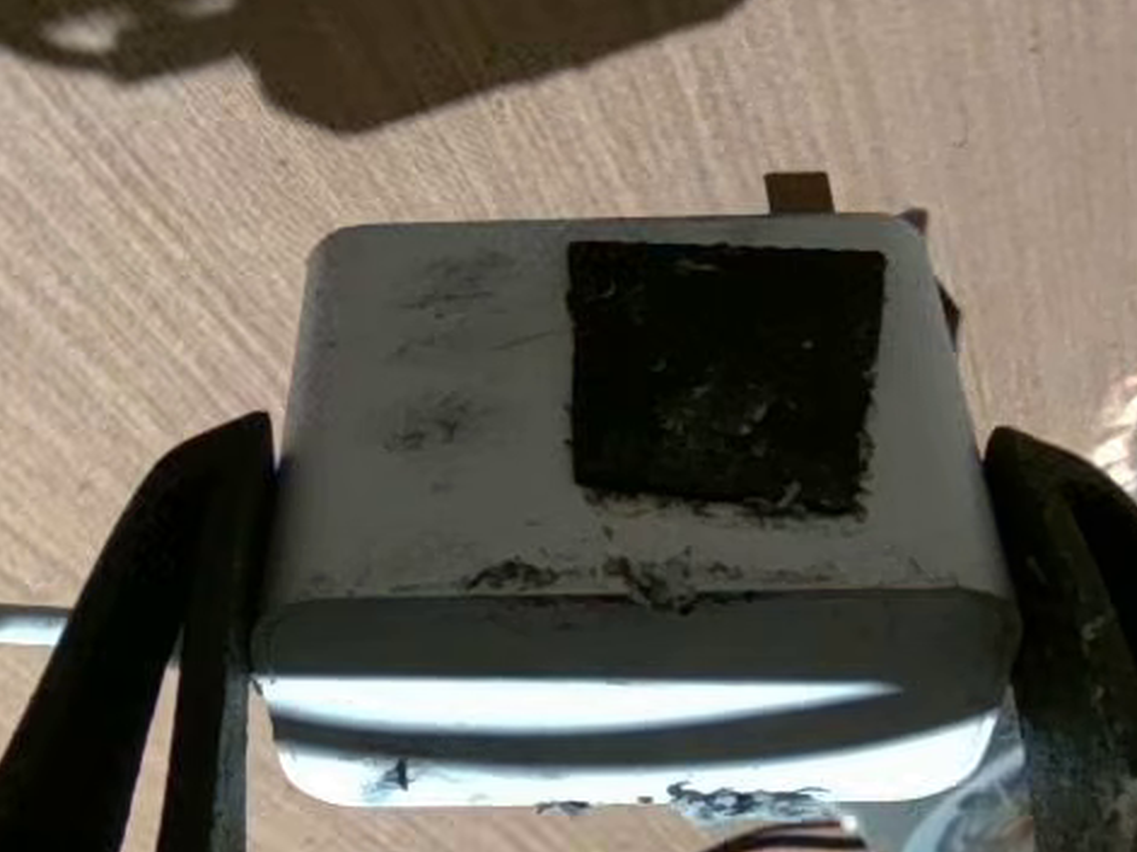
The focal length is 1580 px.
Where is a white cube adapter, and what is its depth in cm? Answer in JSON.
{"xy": [638, 570], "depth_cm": 11.4}
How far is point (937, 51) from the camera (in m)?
0.21
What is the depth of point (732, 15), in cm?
18.9
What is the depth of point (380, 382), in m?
0.13
